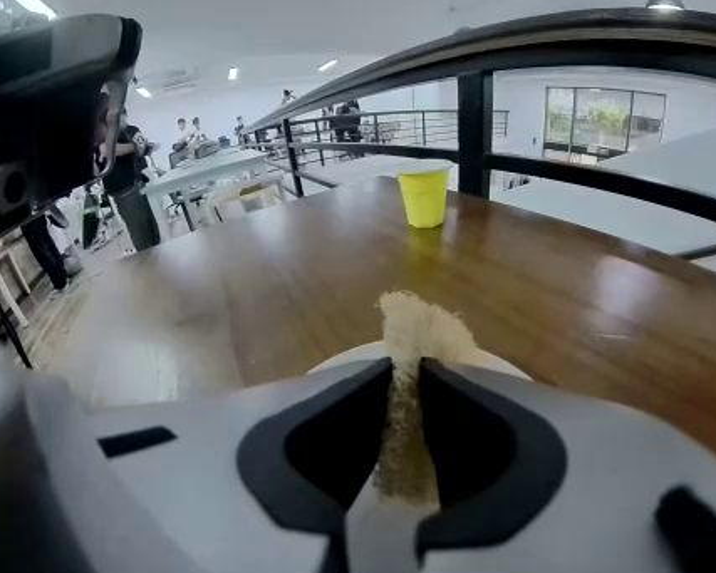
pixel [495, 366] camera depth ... 13.2cm.
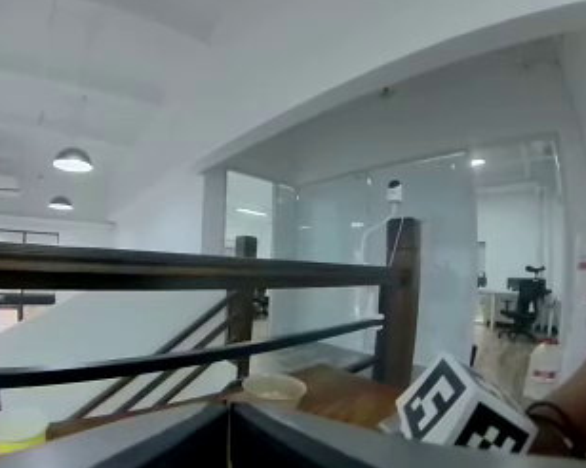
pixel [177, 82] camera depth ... 358.7cm.
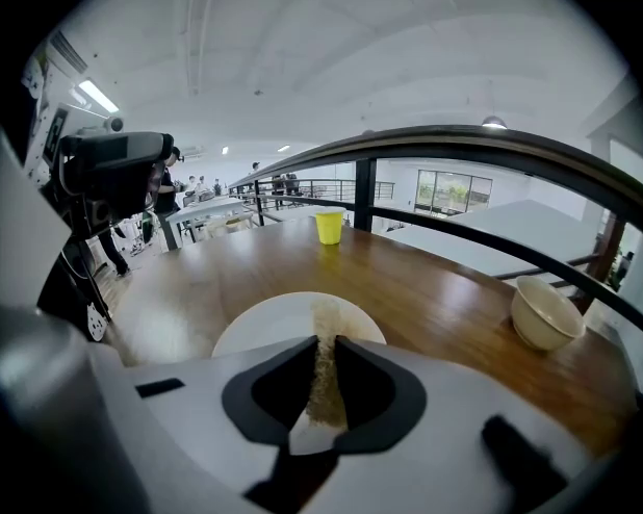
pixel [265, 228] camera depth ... 52.5cm.
